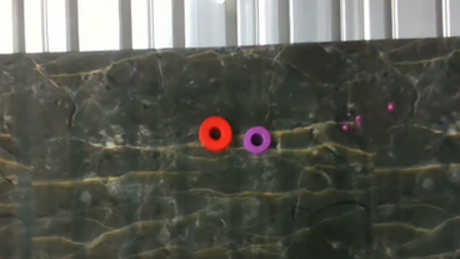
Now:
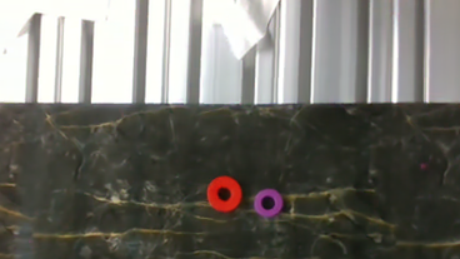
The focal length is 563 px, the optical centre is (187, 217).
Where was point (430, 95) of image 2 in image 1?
[399, 32]
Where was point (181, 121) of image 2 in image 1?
[169, 66]
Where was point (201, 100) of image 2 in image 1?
[187, 44]
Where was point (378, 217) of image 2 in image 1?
[357, 147]
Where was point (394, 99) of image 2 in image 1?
[367, 36]
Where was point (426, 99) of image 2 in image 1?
[396, 35]
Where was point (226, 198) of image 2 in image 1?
[217, 137]
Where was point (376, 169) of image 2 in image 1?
[354, 103]
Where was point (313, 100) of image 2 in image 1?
[293, 40]
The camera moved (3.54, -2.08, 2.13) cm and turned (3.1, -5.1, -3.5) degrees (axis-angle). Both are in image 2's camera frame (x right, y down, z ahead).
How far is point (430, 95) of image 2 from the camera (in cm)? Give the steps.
In image 1: (399, 32)
Lens distortion: small
Without the rotation = (399, 32) rotated by (-3.1, 5.1, 3.5) degrees = (465, 74)
Disparity in x = 465 - 430 = 35 px
Pixels from centre = 465 - 187 = 278 px
Depth = (focal length * move right - pixels from centre * move ahead) / disparity = (563 * 3.54 - 278 * 2.13) / 35 = (1993.02 - 592.14) / 35 = 1400.88 / 35 = 40.0 cm
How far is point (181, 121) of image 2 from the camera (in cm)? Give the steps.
In image 1: (169, 66)
Lens distortion: small
Without the rotation = (169, 66) rotated by (-3.1, 5.1, 3.5) degrees = (227, 99)
Disparity in x = 227 - 181 = 46 px
Pixels from centre = 227 - 187 = 40 px
Depth = (focal length * move right - pixels from centre * move ahead) / disparity = (563 * 3.54 - 40 * 2.13) / 46 = (1993.02 - 85.2) / 46 = 1907.82 / 46 = 41.5 cm
